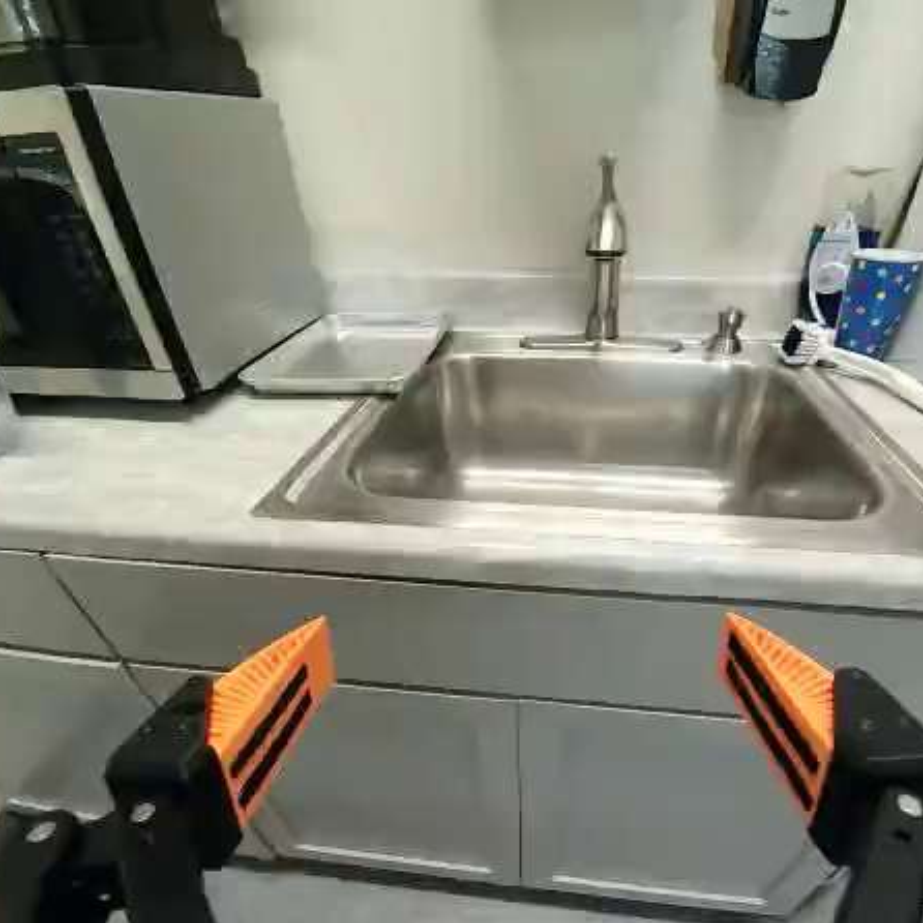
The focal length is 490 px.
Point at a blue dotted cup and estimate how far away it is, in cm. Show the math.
Pixel: (886, 274)
Edges: (844, 290), (906, 307)
Size in the image = √((906 - 844)² + (307 - 290)²) = 64 px
Real size ≈ 8.1 cm
Distance from the camera = focal length × real size / size in the image = 490 × 8.1 / 64 = 62.0 cm
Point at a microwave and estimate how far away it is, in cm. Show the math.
Pixel: (123, 226)
Edges: (82, 87), (82, 394)
Size in the image = 394 - 87 = 307 px
Real size ≈ 30.9 cm
Distance from the camera = focal length × real size / size in the image = 490 × 30.9 / 307 = 49.3 cm
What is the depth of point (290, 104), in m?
0.737
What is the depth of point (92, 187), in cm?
44.6
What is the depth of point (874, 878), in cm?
9.0
